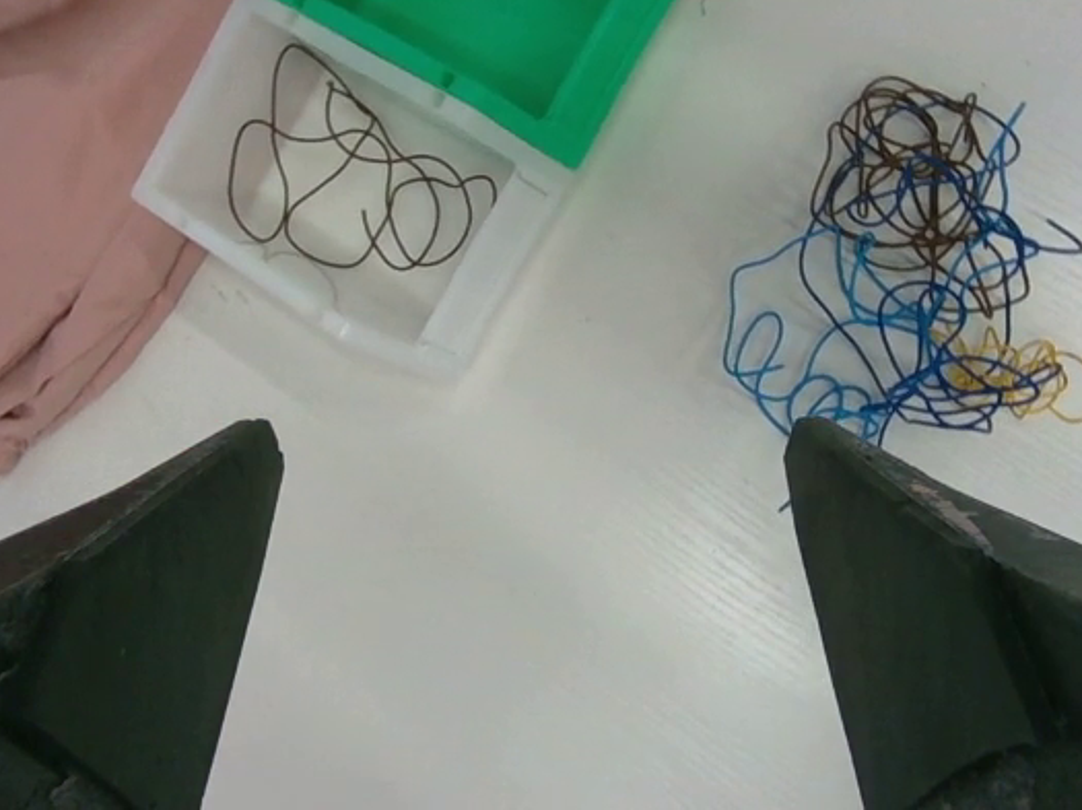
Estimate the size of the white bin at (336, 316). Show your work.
Physical span ≈ 18.4 cm
Edge pixels: (183, 97), (509, 283)
Apparent span = √((509 − 183)² + (283 − 97)²) = 375 px
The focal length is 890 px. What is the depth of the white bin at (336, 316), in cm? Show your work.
Depth = focal length × physical span / apparent span = 890 × 18.4 / 375 = 43.7 cm
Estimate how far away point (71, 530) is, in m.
0.10
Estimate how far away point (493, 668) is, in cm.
45.4
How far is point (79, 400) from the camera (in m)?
0.52
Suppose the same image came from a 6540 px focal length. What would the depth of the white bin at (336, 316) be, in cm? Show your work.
Depth = focal length × physical span / apparent span = 6540 × 18.4 / 375 = 320.9 cm
